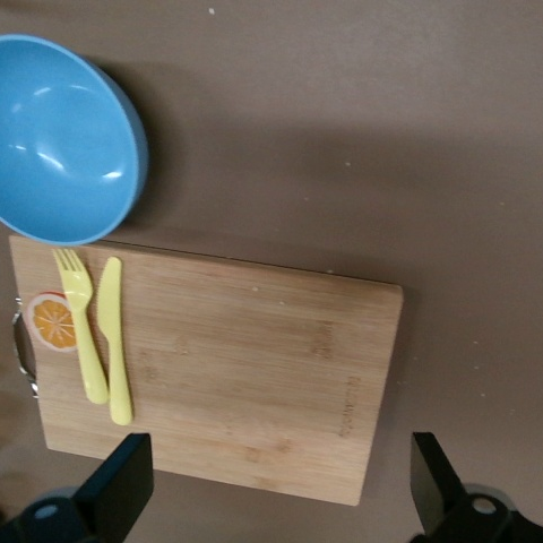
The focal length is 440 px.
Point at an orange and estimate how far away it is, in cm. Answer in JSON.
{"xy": [49, 319], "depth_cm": 38.4}
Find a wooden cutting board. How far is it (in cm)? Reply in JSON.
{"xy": [257, 362], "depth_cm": 38.0}
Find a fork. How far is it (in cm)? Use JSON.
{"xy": [74, 274], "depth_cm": 36.3}
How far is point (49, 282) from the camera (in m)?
0.374
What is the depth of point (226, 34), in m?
0.297
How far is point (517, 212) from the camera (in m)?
0.320
